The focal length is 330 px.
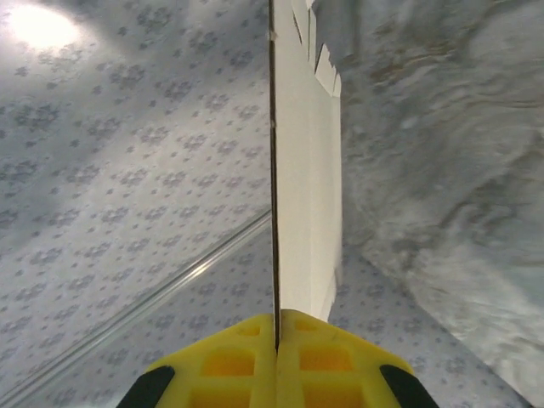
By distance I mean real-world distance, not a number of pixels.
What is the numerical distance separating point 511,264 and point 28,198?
0.73 metres

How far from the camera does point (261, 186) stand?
893 mm

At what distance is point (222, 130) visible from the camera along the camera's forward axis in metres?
0.67

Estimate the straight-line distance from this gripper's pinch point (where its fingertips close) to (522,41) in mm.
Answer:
399

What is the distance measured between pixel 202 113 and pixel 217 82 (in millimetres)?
63

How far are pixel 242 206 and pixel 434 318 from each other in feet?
1.76

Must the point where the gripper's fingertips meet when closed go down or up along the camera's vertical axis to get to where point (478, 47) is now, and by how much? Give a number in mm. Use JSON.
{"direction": "up", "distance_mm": 210}

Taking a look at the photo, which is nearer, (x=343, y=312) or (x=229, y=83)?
(x=229, y=83)

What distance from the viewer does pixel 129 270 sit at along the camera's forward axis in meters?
0.75

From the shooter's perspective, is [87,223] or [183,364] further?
[87,223]

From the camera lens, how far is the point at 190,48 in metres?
0.51

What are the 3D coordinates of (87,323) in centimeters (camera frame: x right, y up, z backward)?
(-43.3, -27.7, -76.5)

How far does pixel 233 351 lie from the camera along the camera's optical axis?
0.237 ft

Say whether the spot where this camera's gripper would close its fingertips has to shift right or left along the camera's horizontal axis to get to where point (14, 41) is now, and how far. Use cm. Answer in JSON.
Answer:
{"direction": "left", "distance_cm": 29.2}

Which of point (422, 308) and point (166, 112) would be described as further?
point (422, 308)

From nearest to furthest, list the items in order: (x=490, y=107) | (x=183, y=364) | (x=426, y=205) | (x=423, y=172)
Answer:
(x=183, y=364)
(x=490, y=107)
(x=423, y=172)
(x=426, y=205)

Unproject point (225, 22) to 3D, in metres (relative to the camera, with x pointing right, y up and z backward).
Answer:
(-0.075, 0.288, -0.522)

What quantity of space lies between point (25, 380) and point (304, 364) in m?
0.95

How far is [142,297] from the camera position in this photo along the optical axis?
2.758 feet

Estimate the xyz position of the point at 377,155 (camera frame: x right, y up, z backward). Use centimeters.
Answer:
(18.8, 8.7, -59.7)

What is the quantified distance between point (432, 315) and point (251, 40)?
700mm

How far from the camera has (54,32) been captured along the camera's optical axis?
38.8 cm

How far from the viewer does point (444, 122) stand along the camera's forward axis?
45.4cm

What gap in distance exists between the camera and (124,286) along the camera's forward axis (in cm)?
77.1

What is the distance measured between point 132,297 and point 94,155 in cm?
43.2

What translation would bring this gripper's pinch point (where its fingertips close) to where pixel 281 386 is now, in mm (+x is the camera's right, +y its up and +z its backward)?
(0, 4, 36)

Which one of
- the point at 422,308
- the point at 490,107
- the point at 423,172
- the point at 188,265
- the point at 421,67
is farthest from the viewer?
the point at 188,265
